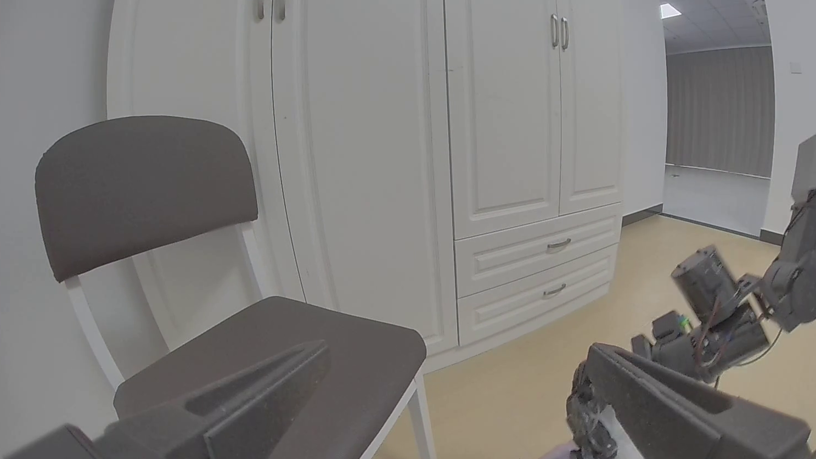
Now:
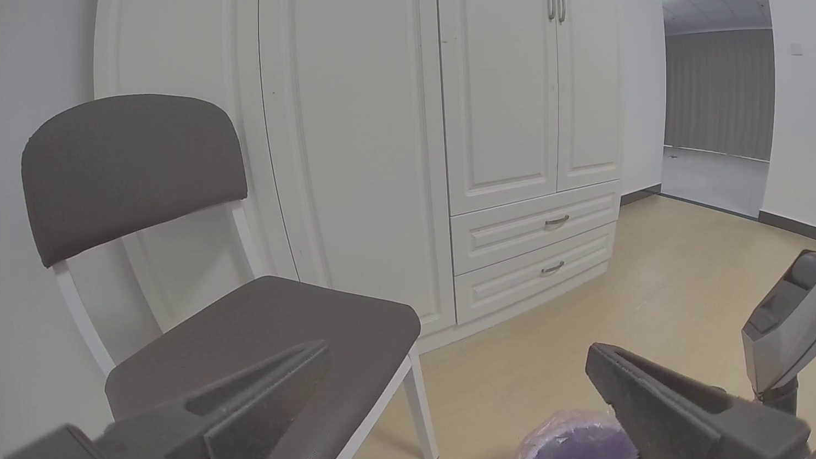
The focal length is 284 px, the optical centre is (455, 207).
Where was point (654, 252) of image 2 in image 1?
[656, 272]
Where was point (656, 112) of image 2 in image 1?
[657, 132]
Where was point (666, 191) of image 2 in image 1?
[668, 210]
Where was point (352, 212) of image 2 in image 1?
[359, 235]
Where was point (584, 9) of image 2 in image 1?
[587, 35]
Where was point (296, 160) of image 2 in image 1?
[306, 183]
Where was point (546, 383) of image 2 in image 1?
[548, 404]
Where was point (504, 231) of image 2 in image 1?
[507, 255]
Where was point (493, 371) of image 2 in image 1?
[495, 392]
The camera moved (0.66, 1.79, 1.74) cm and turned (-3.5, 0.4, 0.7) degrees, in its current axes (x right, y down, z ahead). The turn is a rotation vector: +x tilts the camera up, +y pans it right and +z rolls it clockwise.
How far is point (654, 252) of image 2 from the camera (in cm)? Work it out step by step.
Same point in image 1: (656, 272)
Lens distortion: too large to triangulate
Depth by eye ≈ 135.5 cm
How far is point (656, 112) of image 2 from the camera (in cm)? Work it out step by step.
Same point in image 1: (657, 132)
Lens distortion: too large to triangulate
Depth by eye ≈ 212.0 cm
